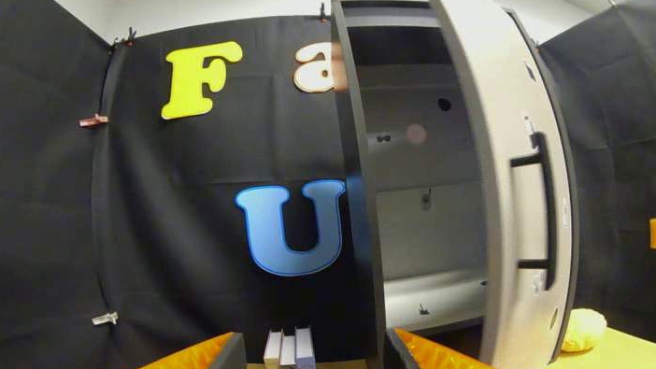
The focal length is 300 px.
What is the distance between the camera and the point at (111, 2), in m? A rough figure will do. 0.98
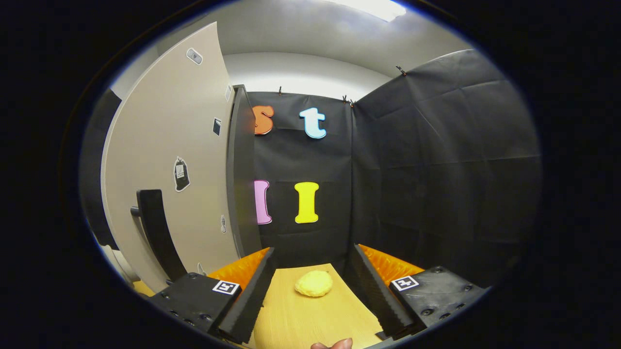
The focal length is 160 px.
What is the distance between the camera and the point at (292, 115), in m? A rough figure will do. 1.02
